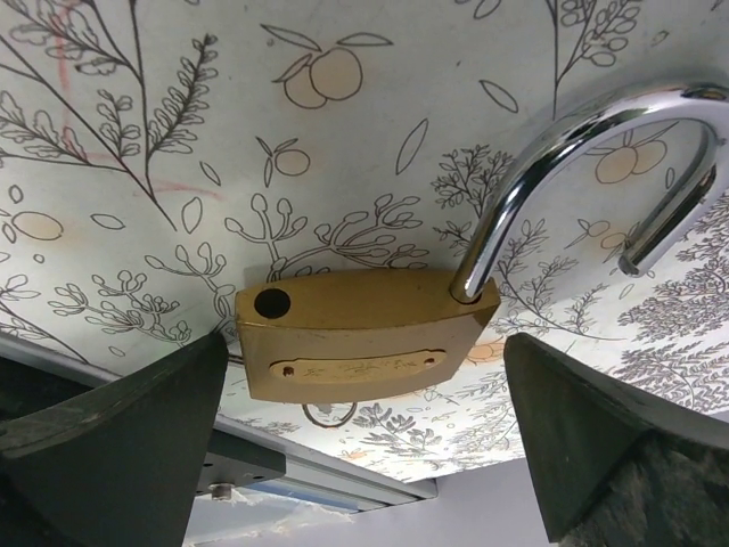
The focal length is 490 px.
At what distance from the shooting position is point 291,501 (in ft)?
1.186

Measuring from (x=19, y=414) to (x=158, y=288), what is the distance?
0.070 m

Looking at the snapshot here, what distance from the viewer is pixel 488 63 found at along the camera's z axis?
0.082m

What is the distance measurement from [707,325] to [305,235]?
16.6 centimetres

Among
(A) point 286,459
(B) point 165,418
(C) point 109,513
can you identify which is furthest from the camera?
(A) point 286,459

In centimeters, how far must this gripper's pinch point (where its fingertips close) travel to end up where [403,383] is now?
1.9

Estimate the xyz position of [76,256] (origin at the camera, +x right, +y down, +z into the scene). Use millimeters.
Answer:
(-65, -4, 110)

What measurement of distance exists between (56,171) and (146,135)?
0.065ft

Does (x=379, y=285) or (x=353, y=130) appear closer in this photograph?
(x=353, y=130)

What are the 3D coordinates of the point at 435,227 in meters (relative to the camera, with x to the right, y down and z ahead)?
(0.017, -0.011, 0.117)

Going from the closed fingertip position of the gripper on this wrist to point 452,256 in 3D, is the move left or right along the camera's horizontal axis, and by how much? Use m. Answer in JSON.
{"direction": "right", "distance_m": 0.023}

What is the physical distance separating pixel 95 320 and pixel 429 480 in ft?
1.148

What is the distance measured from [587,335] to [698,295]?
1.50 inches

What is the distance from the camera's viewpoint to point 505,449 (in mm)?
317

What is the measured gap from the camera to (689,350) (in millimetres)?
207

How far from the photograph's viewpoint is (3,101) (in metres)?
0.077

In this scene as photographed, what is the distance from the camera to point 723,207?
124mm

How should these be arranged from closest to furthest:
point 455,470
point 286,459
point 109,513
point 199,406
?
point 109,513
point 199,406
point 286,459
point 455,470

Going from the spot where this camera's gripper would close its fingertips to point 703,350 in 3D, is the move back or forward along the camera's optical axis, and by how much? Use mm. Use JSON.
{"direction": "forward", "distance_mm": 60}

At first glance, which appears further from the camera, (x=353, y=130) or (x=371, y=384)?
(x=371, y=384)

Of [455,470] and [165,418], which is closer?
[165,418]

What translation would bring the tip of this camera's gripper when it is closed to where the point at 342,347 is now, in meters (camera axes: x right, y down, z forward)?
(-0.006, -0.001, -0.023)

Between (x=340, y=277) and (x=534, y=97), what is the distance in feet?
0.203

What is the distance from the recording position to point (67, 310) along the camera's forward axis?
0.417ft

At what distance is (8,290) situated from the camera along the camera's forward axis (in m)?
0.117

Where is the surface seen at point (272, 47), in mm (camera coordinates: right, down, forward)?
(-14, -34, 75)

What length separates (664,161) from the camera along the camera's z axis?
10.7 cm
